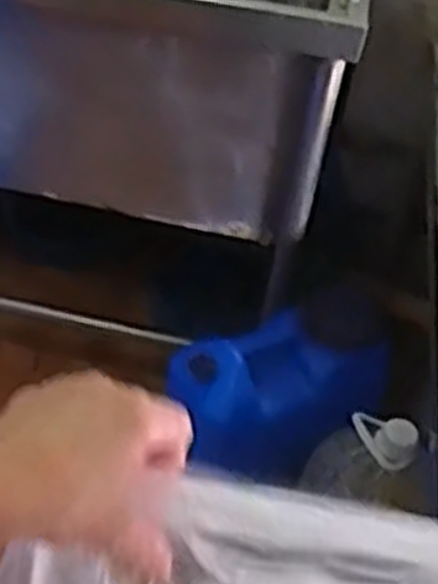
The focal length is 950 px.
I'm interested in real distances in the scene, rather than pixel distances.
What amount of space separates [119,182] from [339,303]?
1.359 feet

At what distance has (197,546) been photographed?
17.58 inches

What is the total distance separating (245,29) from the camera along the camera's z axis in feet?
4.297

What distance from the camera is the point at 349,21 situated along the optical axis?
1214mm

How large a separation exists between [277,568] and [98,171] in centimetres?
121.1

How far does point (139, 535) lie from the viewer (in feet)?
1.525

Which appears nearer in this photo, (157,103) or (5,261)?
(157,103)

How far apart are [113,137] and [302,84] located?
1.163 feet

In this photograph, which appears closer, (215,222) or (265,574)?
(265,574)

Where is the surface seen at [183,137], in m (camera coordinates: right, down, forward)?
(-0.055, -0.244, 1.480)

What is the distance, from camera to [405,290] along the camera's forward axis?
193.5 centimetres

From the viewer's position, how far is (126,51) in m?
1.412

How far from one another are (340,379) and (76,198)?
535 mm

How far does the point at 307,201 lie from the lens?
1433 millimetres

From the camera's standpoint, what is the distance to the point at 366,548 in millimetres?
432

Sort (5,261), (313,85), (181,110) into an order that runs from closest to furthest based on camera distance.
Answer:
(313,85), (181,110), (5,261)

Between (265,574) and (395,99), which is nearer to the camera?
(265,574)

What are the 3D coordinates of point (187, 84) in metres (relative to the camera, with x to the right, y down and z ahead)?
(-0.047, -0.313, 1.410)

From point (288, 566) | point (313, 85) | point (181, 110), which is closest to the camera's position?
point (288, 566)

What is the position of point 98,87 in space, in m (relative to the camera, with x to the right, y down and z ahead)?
(-0.190, -0.323, 1.465)

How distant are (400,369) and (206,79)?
0.734 m

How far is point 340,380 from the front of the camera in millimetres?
1501

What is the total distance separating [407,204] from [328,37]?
2.410ft
